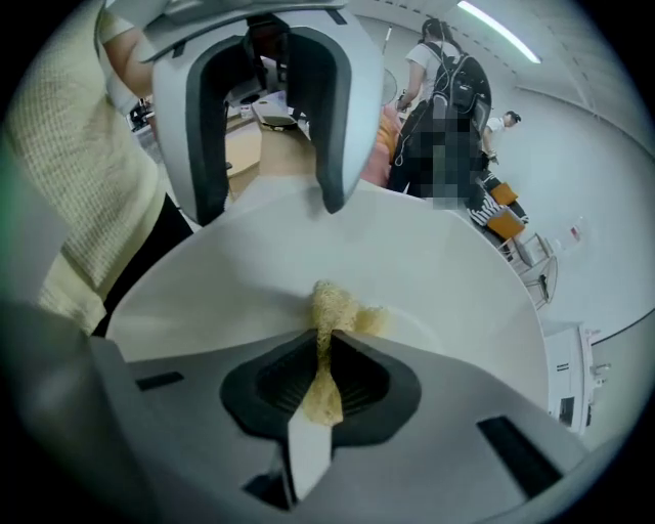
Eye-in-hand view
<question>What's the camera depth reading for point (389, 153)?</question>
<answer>95.4 centimeters</answer>
